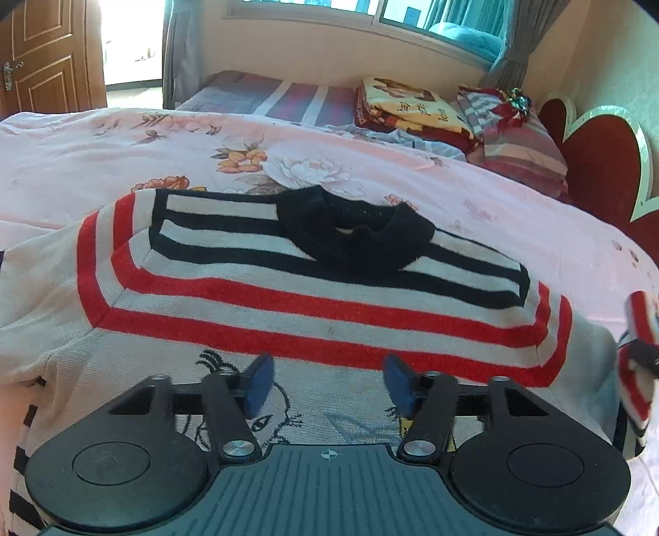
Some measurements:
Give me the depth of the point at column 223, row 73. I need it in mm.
About 1433 mm.
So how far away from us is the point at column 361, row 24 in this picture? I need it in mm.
Its depth is about 1259 mm.
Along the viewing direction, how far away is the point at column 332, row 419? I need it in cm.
Around 18.2 cm.
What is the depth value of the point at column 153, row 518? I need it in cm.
Somewhere near 3.5 cm.
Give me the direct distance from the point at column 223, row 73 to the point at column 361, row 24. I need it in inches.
roughly 33.7 in
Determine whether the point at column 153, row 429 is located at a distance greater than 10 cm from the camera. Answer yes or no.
no
